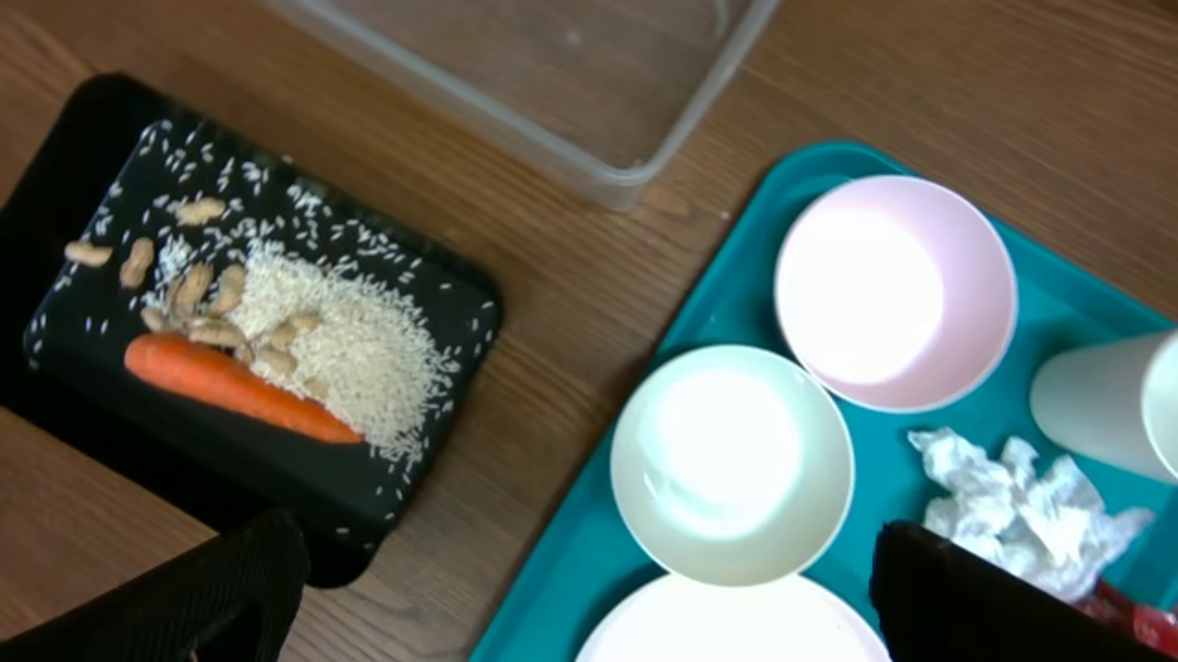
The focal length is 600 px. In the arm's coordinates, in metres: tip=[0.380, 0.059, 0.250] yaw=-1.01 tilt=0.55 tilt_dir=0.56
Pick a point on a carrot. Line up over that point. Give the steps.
Carrot: at (181, 366)
Spot straight below the gripper: (588, 433)
Offset right in the image ≈ -0.223 m
Offset up in the image ≈ 0.036 m
Image right, in the arm's axes = (cos(yaw), sin(yaw)) = (cos(-1.01), sin(-1.01)) = (0.532, -0.847)
Image up, in the arm's axes = (-sin(yaw), cos(yaw)) = (0.847, 0.532)
Move = offset right × image right + offset up × image up = -0.223 × (0.532, -0.847) + 0.036 × (0.847, 0.532) = (-0.088, 0.208) m
New position = tip + move = (0.380, 0.059) + (-0.088, 0.208) = (0.292, 0.267) m
Distance to move = √((-0.088)² + 0.208²) = 0.226 m
Lined up before the move (within 0.02 m)? 0.226 ≥ 0.02, so no
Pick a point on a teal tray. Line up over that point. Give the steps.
Teal tray: at (586, 567)
Spot straight below the gripper: (588, 433)
Offset right in the image ≈ -0.001 m
Offset up in the image ≈ -0.075 m
Image right, in the arm's axes = (cos(yaw), sin(yaw)) = (cos(-1.01), sin(-1.01)) = (0.532, -0.847)
Image up, in the arm's axes = (-sin(yaw), cos(yaw)) = (0.847, 0.532)
Move = offset right × image right + offset up × image up = -0.001 × (0.532, -0.847) + (-0.075) × (0.847, 0.532) = (-0.064, -0.039) m
New position = tip + move = (0.380, 0.059) + (-0.064, -0.039) = (0.316, 0.020) m
Distance to move = √((-0.064)² + (-0.039)²) = 0.075 m
Lined up before the move (within 0.02 m)? 0.075 ≥ 0.02, so no
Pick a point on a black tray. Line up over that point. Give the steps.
Black tray: at (227, 466)
Spot straight below the gripper: (588, 433)
Offset right in the image ≈ -0.211 m
Offset up in the image ≈ -0.021 m
Image right, in the arm's axes = (cos(yaw), sin(yaw)) = (cos(-1.01), sin(-1.01)) = (0.532, -0.847)
Image up, in the arm's axes = (-sin(yaw), cos(yaw)) = (0.847, 0.532)
Move = offset right × image right + offset up × image up = -0.211 × (0.532, -0.847) + (-0.021) × (0.847, 0.532) = (-0.130, 0.168) m
New position = tip + move = (0.380, 0.059) + (-0.130, 0.168) = (0.250, 0.227) m
Distance to move = √((-0.130)² + 0.168²) = 0.212 m
Lined up before the move (within 0.02 m)? 0.212 ≥ 0.02, so no
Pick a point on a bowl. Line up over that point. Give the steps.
Bowl: at (729, 456)
Spot straight below the gripper: (588, 433)
Offset right in the image ≈ 0.078 m
Offset up in the image ≈ -0.011 m
Image right, in the arm's axes = (cos(yaw), sin(yaw)) = (cos(-1.01), sin(-1.01)) = (0.532, -0.847)
Image up, in the arm's axes = (-sin(yaw), cos(yaw)) = (0.847, 0.532)
Move = offset right × image right + offset up × image up = 0.078 × (0.532, -0.847) + (-0.011) × (0.847, 0.532) = (0.032, -0.072) m
New position = tip + move = (0.380, 0.059) + (0.032, -0.072) = (0.412, -0.013) m
Distance to move = √(0.032² + (-0.072)²) = 0.079 m
Lined up before the move (within 0.02 m)? 0.079 ≥ 0.02, so no
